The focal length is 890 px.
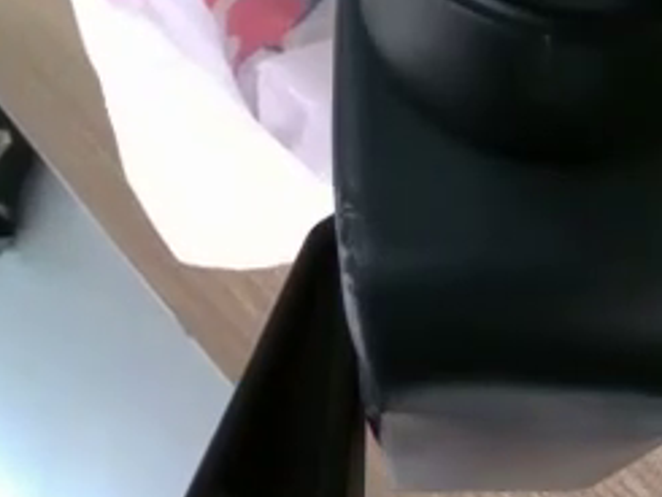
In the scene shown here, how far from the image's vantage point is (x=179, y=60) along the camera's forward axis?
0.312 m

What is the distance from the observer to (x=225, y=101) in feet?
0.962

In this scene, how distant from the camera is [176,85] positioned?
1.014ft

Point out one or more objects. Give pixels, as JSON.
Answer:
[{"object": "bottle", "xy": [566, 120]}]

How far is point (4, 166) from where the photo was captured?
1778 millimetres
